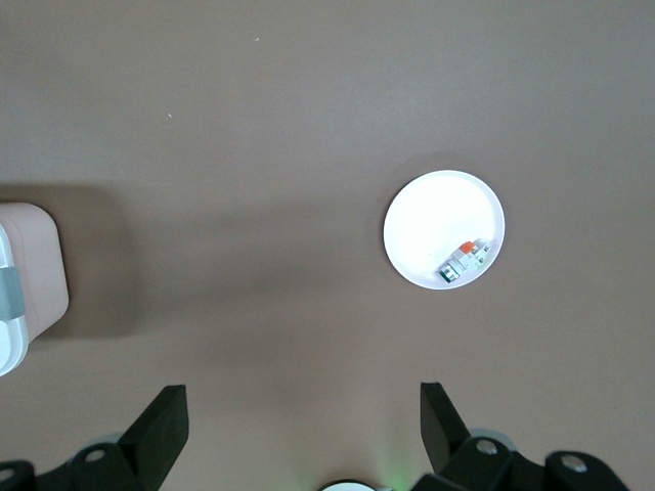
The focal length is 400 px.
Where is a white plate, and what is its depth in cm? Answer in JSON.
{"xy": [446, 209], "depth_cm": 60.5}
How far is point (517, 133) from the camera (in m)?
0.584
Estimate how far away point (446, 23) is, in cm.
54.9
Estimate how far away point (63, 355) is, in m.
0.663
